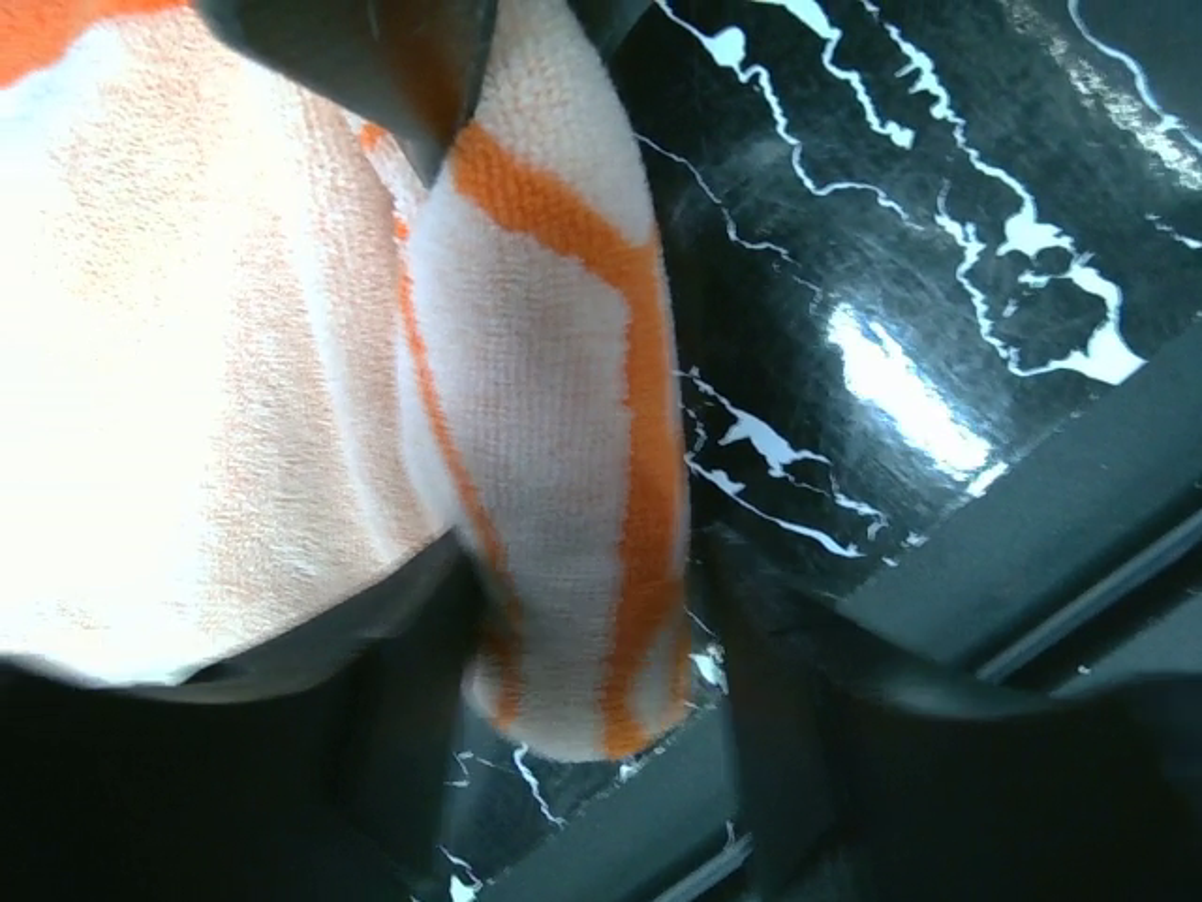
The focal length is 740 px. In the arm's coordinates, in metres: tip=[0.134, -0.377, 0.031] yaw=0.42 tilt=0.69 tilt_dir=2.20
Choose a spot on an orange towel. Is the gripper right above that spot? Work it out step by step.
Orange towel: pixel (553, 470)
Spot straight below the gripper: (594, 552)
Gap right in the picture ≈ -0.002 m
Gap up in the picture ≈ 0.023 m
Picture right, in the arm's axes = (cos(yaw), sin(yaw)) = (cos(0.42), sin(0.42)) = (0.913, 0.408)
Picture up, in the arm's axes = (-sin(yaw), cos(yaw)) = (-0.408, 0.913)
Move = gap right × picture right + gap up × picture up = -0.002 × (0.913, 0.408) + 0.023 × (-0.408, 0.913) = (-0.011, 0.020) m
Goal = tip + move = (0.134, -0.377) + (-0.011, 0.020) = (0.123, -0.357) m
Distance to move = √((-0.011)² + 0.020²) = 0.023 m
Lined up (within 0.02 m)? 0.023 ≥ 0.02, so no
